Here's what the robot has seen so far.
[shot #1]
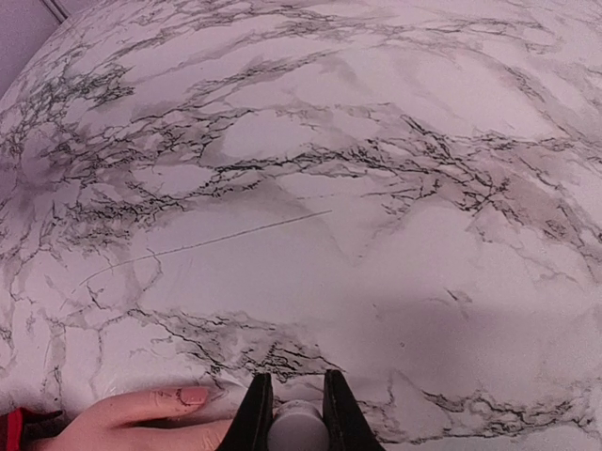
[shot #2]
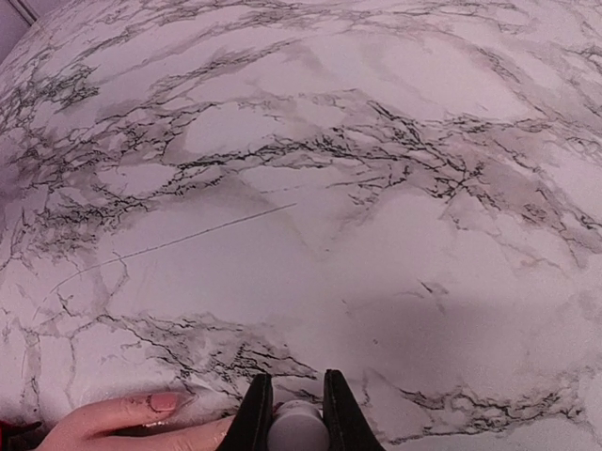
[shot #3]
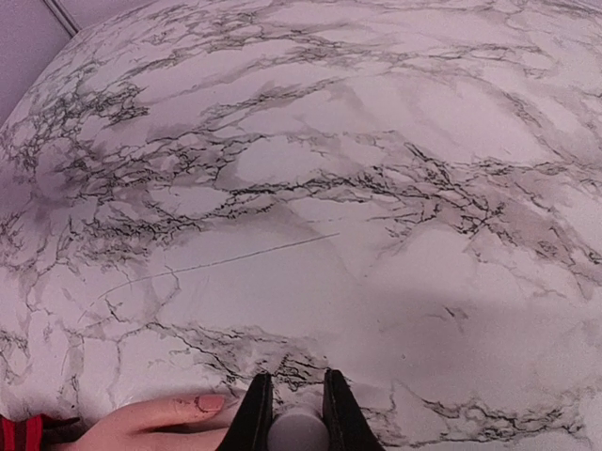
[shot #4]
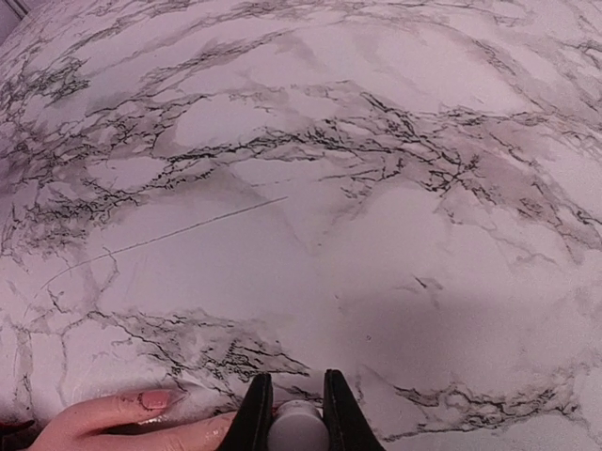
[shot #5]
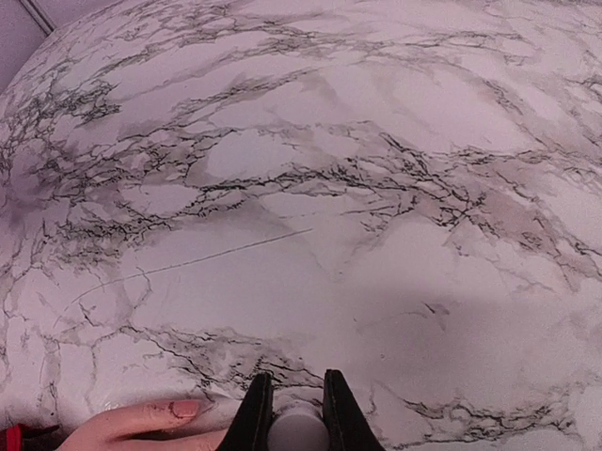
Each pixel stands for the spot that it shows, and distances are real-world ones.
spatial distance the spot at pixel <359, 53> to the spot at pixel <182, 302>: 23.4 centimetres
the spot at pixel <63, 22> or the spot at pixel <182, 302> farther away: the spot at pixel <63, 22>
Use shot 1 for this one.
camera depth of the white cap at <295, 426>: 6.4 centimetres
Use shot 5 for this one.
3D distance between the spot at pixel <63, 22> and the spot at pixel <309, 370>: 93.5 centimetres
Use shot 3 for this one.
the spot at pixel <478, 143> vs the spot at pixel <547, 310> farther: the spot at pixel <478, 143>
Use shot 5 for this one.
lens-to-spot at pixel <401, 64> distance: 22.9 centimetres
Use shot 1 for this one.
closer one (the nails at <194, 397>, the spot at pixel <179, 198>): the nails at <194, 397>
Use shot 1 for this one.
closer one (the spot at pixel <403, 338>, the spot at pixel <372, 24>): the spot at pixel <403, 338>
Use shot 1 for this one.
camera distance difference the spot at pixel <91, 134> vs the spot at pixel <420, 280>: 12.3 centimetres
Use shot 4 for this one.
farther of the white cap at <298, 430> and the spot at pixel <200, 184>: the spot at pixel <200, 184>
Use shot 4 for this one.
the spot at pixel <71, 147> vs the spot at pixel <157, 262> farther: the spot at pixel <71, 147>
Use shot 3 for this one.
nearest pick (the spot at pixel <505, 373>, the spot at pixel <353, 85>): the spot at pixel <505, 373>
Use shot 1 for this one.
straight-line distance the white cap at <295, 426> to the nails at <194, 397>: 9.7 centimetres
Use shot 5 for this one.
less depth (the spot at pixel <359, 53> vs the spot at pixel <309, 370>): the spot at pixel <309, 370>
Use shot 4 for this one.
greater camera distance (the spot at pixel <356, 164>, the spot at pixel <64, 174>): the spot at pixel <64, 174>
